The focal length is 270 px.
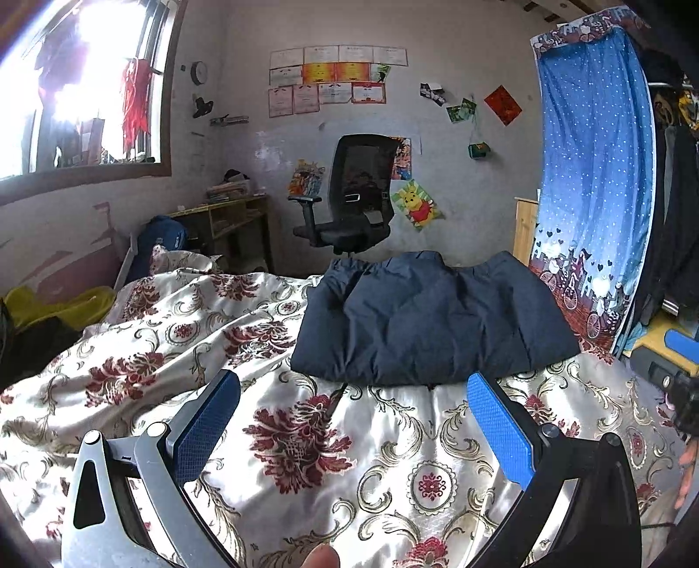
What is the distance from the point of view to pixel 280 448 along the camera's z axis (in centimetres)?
27.2

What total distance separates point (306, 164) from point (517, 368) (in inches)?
80.39

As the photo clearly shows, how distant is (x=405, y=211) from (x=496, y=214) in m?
0.890

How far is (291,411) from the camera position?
361 mm

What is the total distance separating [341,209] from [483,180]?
5.125ft

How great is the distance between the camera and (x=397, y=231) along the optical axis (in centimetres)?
218.9

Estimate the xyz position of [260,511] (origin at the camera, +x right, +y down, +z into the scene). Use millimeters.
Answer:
(-92, 221, 193)

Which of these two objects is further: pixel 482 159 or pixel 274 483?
pixel 482 159

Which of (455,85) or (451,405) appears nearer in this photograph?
(451,405)

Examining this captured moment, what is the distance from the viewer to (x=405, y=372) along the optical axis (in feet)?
1.307

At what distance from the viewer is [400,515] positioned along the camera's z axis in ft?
0.725

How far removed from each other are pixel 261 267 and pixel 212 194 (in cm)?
65.6

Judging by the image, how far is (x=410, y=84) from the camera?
168.0cm

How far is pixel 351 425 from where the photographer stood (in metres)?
0.365

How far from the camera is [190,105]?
1192 millimetres

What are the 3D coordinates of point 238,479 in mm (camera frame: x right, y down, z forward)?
(-120, 197, 216)

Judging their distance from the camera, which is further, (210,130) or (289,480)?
(210,130)

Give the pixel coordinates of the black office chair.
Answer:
[349,192]

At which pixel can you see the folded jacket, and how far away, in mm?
(432,318), 416 mm
